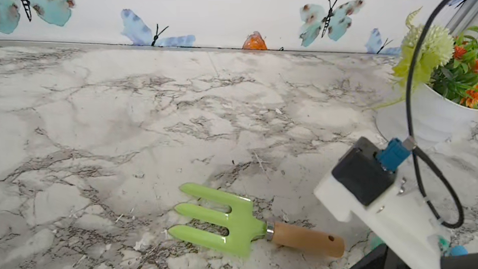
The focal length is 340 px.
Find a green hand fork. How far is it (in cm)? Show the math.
Pixel: (247, 228)
Edges: (175, 208), (341, 255)
Apparent span = √((341 - 175)² + (255 - 208)²) = 173 px
Actual span ≈ 18.7 cm
Distance from the camera = focal length · actual span / apparent span = 340 · 18.7 / 173 = 36.8 cm
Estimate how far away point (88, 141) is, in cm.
40.5
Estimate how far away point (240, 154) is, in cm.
45.3
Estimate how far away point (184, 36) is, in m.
0.600
